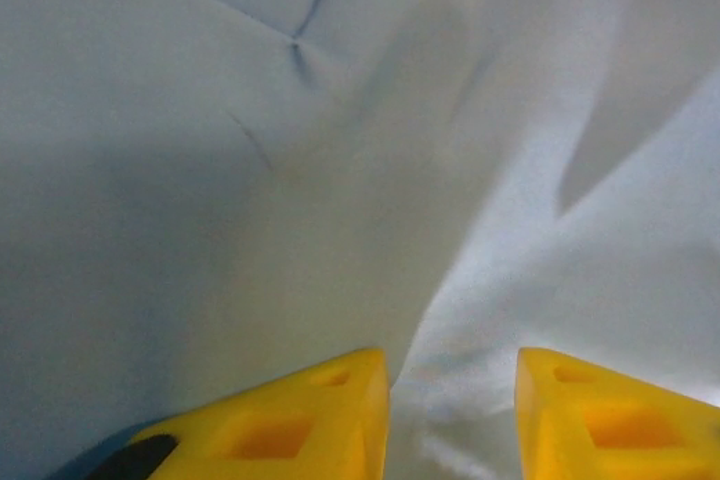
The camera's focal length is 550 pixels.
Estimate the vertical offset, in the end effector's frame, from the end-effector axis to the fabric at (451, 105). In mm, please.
Shift 46 millimetres up.
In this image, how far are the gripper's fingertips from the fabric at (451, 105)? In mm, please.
It measures 46 millimetres.
